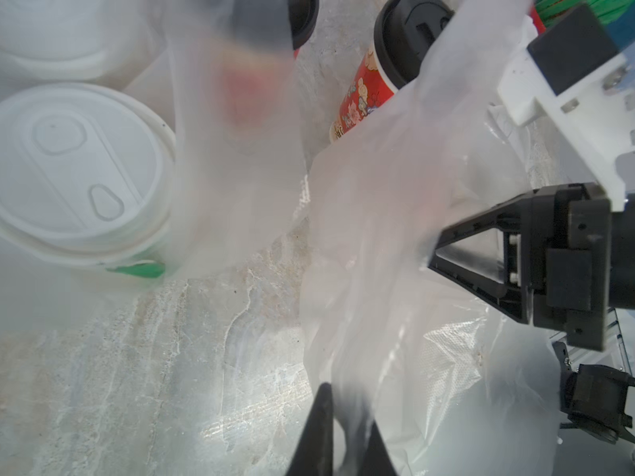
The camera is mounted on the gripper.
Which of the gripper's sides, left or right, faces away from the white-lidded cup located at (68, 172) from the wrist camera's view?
Right.
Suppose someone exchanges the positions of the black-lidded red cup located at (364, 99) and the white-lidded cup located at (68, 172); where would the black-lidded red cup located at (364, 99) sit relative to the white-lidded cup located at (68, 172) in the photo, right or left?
Left.
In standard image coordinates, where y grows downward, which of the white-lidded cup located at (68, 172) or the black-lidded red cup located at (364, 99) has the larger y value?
The white-lidded cup.
